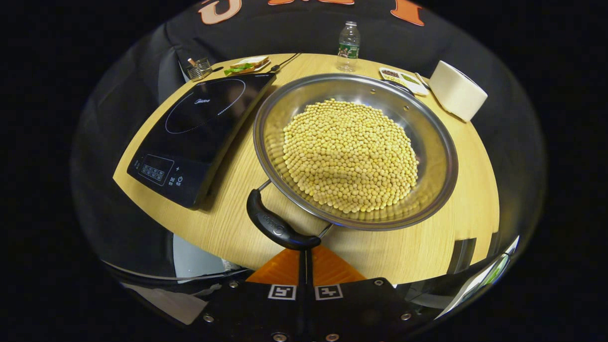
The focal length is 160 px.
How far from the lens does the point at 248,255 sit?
0.532 ft

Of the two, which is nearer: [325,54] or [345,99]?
[345,99]

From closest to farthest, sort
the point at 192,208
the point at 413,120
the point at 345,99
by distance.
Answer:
the point at 192,208 < the point at 413,120 < the point at 345,99

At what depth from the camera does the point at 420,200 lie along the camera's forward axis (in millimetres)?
148

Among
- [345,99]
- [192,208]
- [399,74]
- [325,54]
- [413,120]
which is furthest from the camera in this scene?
[325,54]

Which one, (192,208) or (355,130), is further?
(355,130)

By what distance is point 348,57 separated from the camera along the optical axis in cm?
33.5

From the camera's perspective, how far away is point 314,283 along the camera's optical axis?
0.07 meters

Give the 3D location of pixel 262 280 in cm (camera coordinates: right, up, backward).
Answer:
(-2.6, -7.6, -7.4)

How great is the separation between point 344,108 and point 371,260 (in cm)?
26.8

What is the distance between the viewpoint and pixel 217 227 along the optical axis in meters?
0.18

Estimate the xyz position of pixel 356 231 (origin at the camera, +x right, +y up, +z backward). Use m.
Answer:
(0.064, -0.082, -0.172)

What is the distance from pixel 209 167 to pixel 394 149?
26.3 centimetres

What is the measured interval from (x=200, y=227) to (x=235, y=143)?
164 mm

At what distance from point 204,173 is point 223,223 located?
7.8 centimetres

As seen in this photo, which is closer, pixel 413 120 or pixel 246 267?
pixel 246 267

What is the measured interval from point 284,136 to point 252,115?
10.6cm

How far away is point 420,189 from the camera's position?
166 millimetres

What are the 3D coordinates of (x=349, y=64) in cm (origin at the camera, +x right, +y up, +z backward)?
(13.7, 36.3, -36.4)

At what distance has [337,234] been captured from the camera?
172 millimetres

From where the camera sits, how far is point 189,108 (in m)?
0.25

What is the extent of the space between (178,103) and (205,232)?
0.34m

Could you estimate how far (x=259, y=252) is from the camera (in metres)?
0.17
